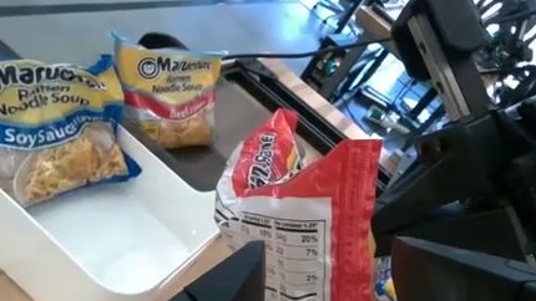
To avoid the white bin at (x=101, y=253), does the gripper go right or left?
right
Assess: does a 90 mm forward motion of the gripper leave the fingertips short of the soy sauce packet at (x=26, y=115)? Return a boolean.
true
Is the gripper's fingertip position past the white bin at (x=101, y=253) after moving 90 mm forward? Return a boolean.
false
